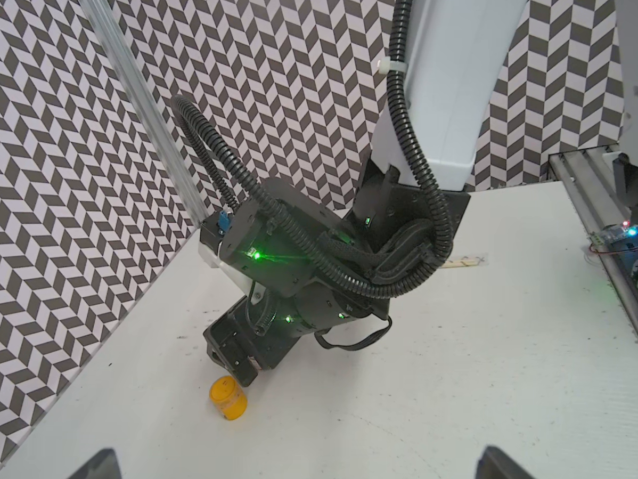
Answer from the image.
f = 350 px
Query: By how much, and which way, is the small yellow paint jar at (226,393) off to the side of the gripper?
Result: Approximately 0.059 metres to the left.
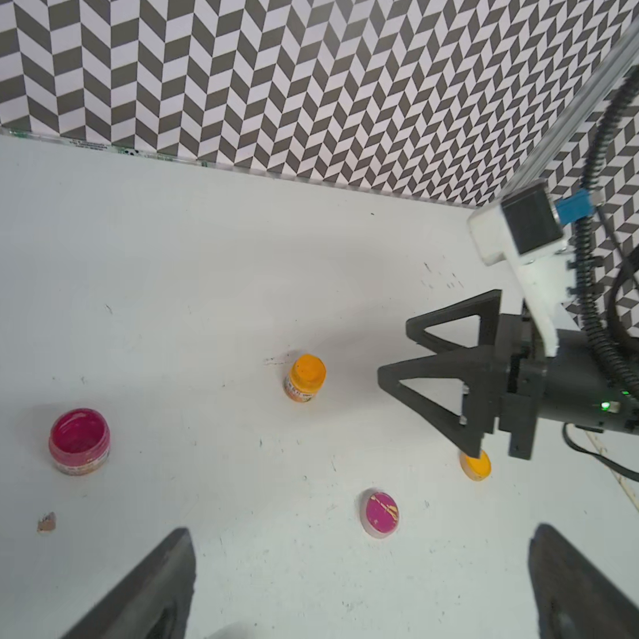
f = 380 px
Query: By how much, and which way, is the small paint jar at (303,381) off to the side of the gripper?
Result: Approximately 0.035 metres to the left.
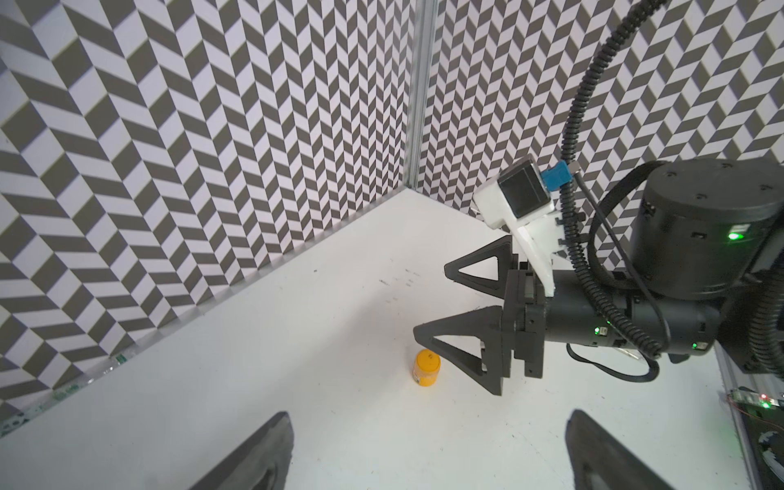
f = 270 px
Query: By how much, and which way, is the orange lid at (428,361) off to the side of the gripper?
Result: Approximately 0.017 metres to the right.
